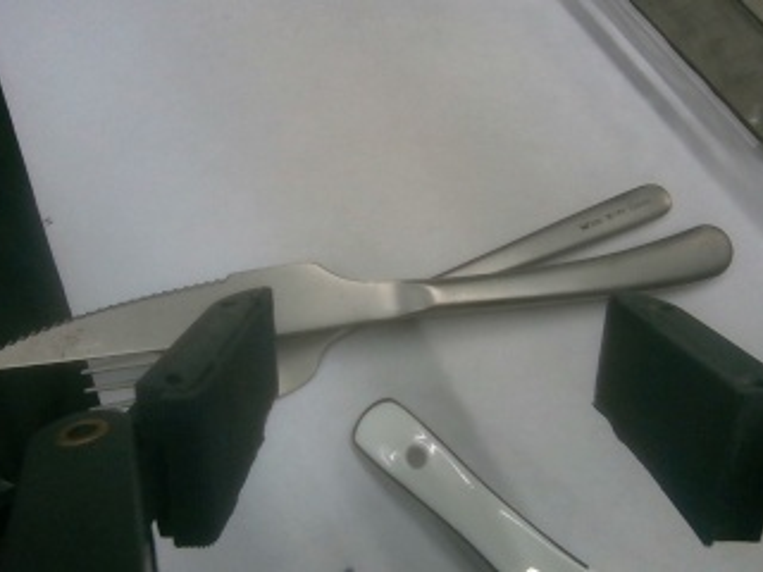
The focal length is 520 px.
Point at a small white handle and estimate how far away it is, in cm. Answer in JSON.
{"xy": [392, 437], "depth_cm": 14.5}
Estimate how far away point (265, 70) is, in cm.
20.1
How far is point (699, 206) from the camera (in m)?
0.185
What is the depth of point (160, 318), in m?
0.145
